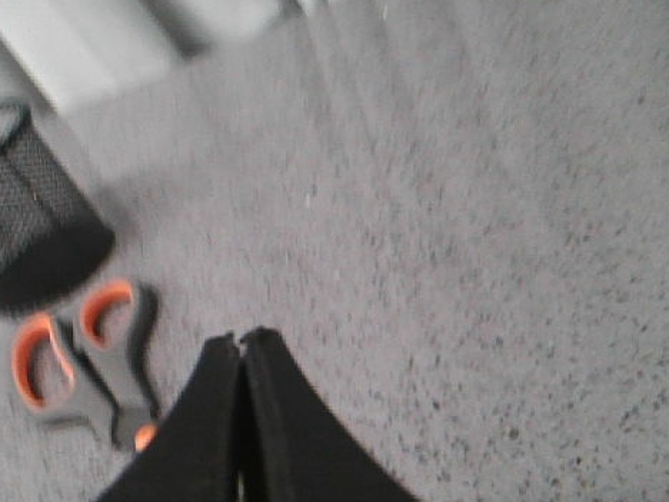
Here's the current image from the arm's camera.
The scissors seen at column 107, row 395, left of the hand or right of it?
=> Left for the scissors seen at column 107, row 395.
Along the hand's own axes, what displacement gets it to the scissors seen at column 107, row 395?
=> Move 59 mm left, 119 mm down and 160 mm forward.
